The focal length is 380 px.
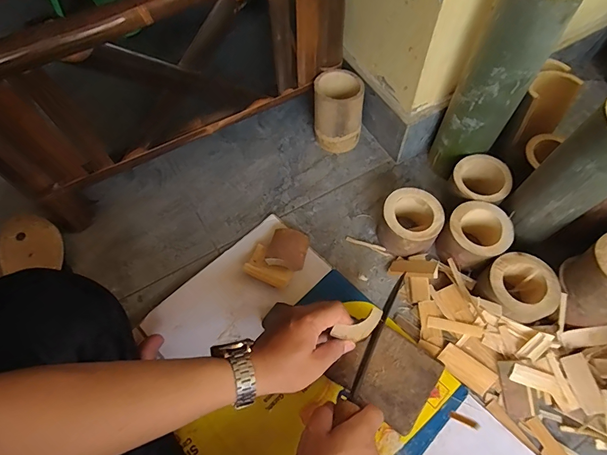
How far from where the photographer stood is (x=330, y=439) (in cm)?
38.5

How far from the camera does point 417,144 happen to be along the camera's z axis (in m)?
0.710

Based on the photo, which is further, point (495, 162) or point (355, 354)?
point (495, 162)

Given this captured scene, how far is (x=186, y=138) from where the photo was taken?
2.095 ft

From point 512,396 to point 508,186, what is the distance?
1.010ft

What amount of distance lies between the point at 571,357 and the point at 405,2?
54.1 cm

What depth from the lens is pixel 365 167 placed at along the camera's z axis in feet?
2.370

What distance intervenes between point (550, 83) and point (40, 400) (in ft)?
2.482

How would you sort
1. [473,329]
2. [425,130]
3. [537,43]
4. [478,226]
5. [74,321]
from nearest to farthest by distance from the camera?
1. [74,321]
2. [537,43]
3. [473,329]
4. [478,226]
5. [425,130]

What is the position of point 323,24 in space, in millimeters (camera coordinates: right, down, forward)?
(32, -320, 606)

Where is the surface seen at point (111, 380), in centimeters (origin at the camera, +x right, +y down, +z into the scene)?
(-16.5, 13.2, 33.1)

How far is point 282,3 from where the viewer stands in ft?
1.797

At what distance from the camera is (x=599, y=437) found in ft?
1.644

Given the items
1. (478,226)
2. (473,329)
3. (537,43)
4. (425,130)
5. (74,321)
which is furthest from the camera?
(425,130)

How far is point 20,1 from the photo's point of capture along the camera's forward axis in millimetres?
482

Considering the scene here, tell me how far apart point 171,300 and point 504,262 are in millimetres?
494

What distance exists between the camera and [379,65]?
66.5 centimetres

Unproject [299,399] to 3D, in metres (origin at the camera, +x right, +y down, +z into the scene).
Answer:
(-0.006, 0.233, 0.522)

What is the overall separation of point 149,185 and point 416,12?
1.741 ft

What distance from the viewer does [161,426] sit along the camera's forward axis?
0.354m

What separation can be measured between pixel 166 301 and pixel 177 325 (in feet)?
0.138

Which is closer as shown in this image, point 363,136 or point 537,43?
point 537,43

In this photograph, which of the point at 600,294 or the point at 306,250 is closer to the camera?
the point at 600,294
